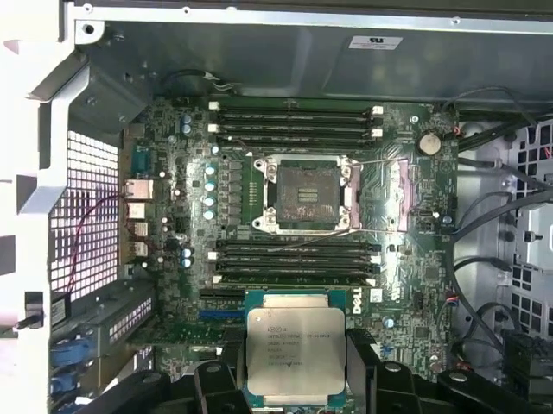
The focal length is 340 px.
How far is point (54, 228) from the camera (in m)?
0.203
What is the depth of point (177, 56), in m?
0.239
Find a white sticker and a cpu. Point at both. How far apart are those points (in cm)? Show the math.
White sticker: at (373, 41), depth ≈ 21.2 cm
Cpu: at (294, 354), depth ≈ 14.5 cm
Gap in the image plane ≈ 17.5 cm
Depth gap = 21.2 - 14.5 = 6.7 cm
Total distance = sqrt(gap in the image plane^2 + depth gap^2) = sqrt(17.5^2 + 6.7^2) = 18.7 cm
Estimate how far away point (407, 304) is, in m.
0.331
